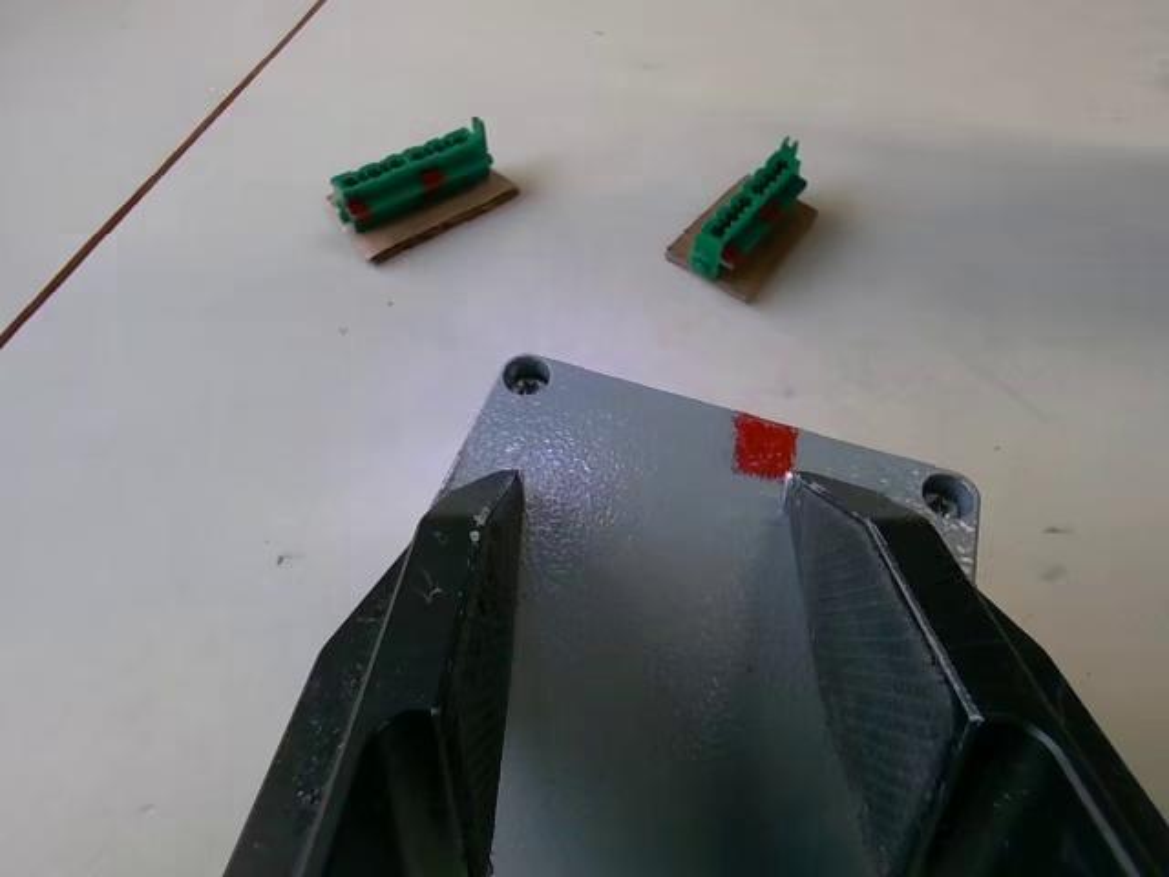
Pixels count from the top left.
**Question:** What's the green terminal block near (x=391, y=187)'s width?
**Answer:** 0.015 m

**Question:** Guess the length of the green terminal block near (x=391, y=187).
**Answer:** 0.047 m

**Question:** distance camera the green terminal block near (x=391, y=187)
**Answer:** 0.201 m

